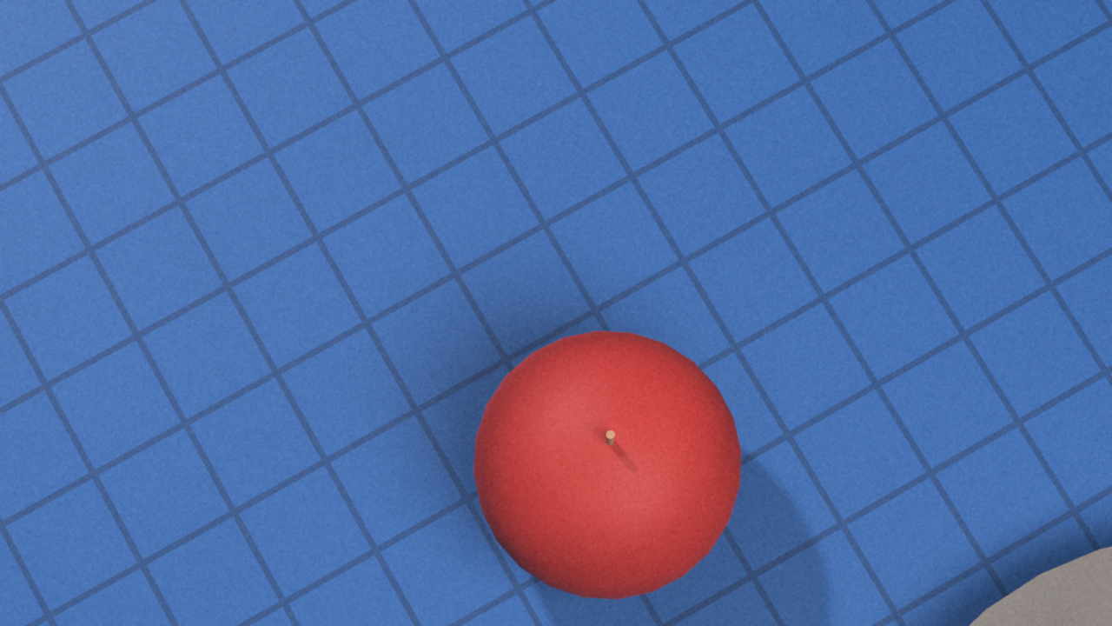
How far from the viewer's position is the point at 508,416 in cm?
78.6

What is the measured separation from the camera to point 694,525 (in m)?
0.781

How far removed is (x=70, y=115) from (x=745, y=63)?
225 mm

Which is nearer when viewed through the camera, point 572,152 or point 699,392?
point 699,392

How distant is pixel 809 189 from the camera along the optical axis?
2.850 ft

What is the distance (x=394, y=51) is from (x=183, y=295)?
0.108 metres

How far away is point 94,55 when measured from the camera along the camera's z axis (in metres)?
0.879

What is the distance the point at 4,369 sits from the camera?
854mm

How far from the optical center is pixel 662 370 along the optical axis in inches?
30.95

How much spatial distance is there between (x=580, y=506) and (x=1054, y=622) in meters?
0.159

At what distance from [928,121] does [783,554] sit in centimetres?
15.3

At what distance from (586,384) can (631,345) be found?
2.2cm

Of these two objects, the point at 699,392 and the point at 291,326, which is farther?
the point at 291,326

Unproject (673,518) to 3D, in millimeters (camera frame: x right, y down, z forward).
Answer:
(35, 61, 776)

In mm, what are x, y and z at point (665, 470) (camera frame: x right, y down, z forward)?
(32, 46, 773)

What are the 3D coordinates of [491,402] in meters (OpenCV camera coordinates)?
(-0.020, 0.027, 0.801)

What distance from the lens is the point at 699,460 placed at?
0.779m

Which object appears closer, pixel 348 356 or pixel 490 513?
pixel 490 513

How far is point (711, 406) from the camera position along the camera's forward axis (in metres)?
0.790

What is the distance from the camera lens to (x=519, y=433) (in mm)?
780

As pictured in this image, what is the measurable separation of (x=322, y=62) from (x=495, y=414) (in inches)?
6.09
